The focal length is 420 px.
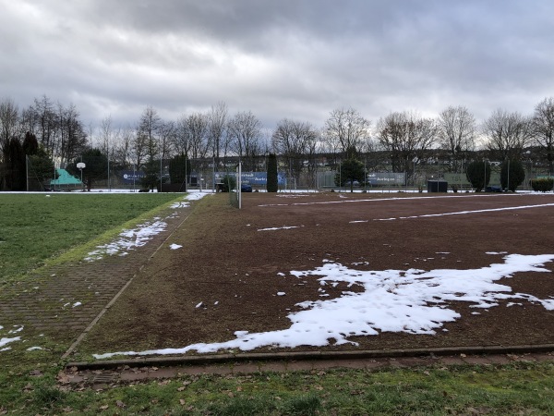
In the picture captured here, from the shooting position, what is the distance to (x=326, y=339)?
4.14m

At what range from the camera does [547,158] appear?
59.9 metres

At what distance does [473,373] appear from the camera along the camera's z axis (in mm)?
3521

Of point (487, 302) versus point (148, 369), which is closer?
point (148, 369)

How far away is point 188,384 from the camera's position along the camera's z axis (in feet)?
10.9

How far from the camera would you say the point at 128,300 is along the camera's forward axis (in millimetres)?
5496

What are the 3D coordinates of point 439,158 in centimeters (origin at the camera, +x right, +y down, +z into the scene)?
(2681, -817, 6994)

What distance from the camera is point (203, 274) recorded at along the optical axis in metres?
6.94

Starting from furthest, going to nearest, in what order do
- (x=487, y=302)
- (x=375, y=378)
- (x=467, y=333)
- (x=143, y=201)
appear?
(x=143, y=201)
(x=487, y=302)
(x=467, y=333)
(x=375, y=378)

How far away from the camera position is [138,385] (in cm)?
331

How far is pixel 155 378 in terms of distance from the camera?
3.43 meters

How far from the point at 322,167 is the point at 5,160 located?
41070mm

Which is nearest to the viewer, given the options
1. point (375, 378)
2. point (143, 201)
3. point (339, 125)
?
point (375, 378)

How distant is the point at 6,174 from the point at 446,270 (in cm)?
4707

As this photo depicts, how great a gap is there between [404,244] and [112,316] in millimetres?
6748

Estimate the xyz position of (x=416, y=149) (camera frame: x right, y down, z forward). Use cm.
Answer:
(2335, -979, 7056)

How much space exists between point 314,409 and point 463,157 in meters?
73.7

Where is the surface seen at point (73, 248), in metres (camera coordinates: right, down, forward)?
(-4.50, 0.89, 9.35)

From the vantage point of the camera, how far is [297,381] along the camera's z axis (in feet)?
11.0

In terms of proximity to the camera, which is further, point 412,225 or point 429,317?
point 412,225

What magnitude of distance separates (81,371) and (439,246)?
7.82m

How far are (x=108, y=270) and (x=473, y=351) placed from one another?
581 cm
